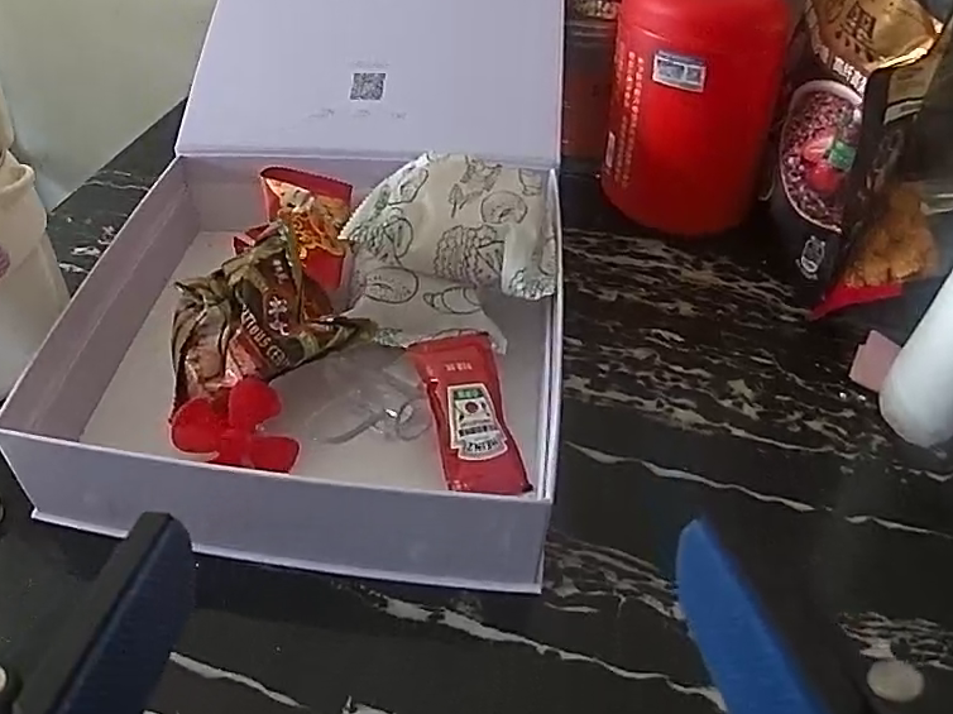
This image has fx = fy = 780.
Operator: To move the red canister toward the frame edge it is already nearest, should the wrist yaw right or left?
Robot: left
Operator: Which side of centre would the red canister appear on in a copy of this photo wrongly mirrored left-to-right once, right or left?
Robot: left
